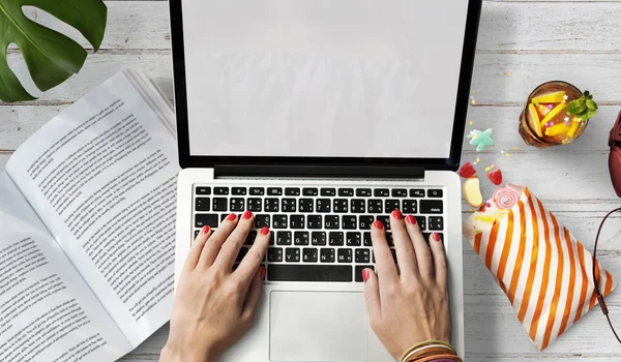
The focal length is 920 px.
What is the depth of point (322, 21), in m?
0.964
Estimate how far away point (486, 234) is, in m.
1.054
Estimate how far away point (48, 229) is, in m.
1.065
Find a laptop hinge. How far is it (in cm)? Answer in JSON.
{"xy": [318, 171], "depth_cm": 100.4}
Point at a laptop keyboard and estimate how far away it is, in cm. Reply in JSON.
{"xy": [318, 224], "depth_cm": 99.1}
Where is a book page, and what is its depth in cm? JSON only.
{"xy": [110, 199], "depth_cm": 105.7}
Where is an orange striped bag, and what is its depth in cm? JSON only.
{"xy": [534, 263], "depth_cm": 104.5}
